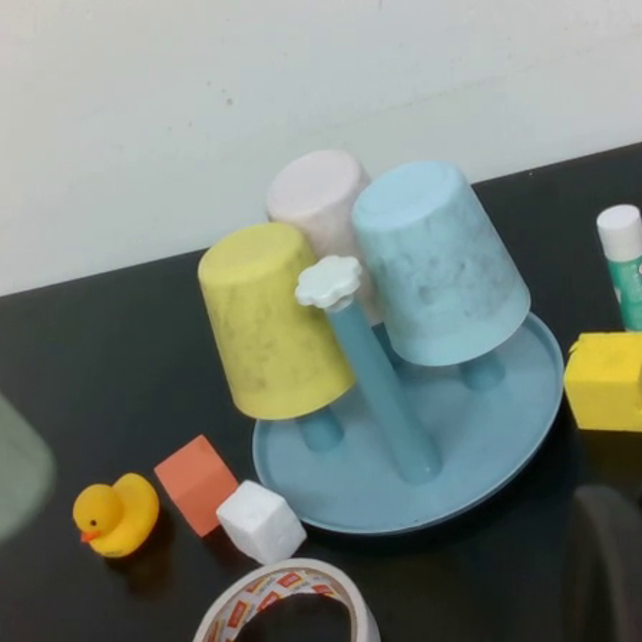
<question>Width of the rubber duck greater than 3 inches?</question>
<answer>No.</answer>
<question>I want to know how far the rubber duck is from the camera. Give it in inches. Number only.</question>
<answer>18.3</answer>
